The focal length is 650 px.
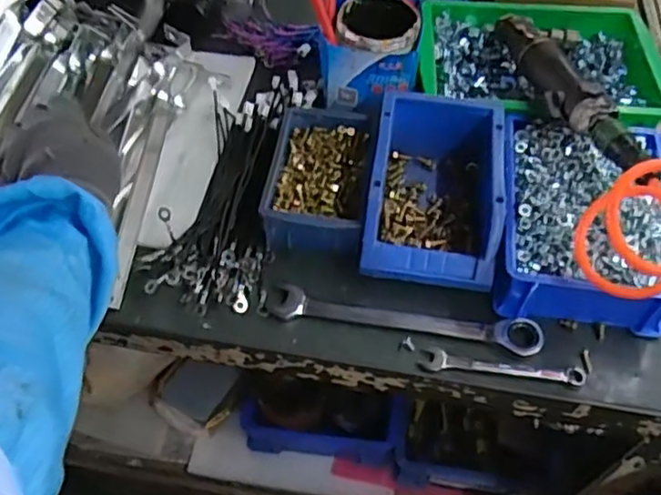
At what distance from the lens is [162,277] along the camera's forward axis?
1.847 ft

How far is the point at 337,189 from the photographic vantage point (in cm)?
60.6

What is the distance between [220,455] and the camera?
904mm

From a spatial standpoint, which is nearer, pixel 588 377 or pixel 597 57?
pixel 588 377

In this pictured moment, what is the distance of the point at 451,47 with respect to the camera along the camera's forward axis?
0.698 metres

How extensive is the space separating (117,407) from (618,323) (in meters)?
0.688

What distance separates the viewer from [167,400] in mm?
904

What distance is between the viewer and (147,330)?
1.786 feet

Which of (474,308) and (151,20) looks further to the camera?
(151,20)

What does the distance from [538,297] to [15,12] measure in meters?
0.576

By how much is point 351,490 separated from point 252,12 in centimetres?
63.6

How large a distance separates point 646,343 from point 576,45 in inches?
13.62

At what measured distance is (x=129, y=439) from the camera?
0.942 metres

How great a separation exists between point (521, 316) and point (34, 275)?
0.379 m

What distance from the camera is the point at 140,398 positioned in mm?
945

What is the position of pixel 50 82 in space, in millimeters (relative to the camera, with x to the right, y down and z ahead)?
(-282, -167, 656)

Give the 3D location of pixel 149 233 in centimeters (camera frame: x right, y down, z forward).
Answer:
(-16.6, -1.3, 59.6)

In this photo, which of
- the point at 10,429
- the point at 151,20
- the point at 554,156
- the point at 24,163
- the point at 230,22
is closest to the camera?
the point at 10,429

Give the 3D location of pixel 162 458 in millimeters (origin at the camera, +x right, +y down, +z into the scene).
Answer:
(-231, 290, 894)

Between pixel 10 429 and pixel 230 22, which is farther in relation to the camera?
pixel 230 22

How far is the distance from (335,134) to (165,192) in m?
0.175

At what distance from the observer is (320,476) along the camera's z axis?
885mm

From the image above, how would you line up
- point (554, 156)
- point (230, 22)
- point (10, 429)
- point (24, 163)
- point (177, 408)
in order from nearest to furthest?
1. point (10, 429)
2. point (24, 163)
3. point (554, 156)
4. point (230, 22)
5. point (177, 408)
